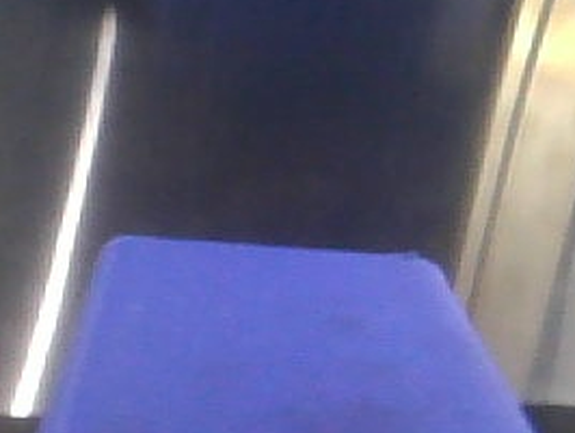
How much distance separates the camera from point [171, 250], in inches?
4.6 in.
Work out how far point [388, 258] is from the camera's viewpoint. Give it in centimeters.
11.7 cm.
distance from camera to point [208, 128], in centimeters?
40.1 cm.
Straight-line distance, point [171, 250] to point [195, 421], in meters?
0.035 m.
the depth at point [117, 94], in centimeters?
41.2 cm.
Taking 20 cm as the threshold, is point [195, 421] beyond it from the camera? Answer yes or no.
No.
